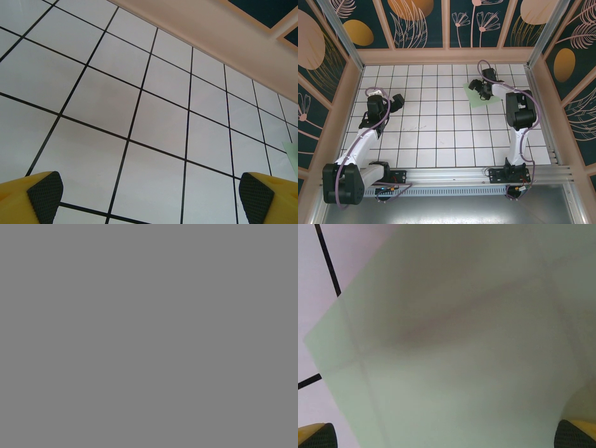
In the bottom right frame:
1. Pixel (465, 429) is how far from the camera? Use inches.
4.3 inches
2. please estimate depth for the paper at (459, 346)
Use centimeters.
10.8 centimeters
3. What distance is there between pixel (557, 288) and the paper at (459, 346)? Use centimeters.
4.4 centimeters
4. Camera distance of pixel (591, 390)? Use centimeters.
8.8 centimeters
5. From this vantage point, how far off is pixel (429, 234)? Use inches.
4.4 inches
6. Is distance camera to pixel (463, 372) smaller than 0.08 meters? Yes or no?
no
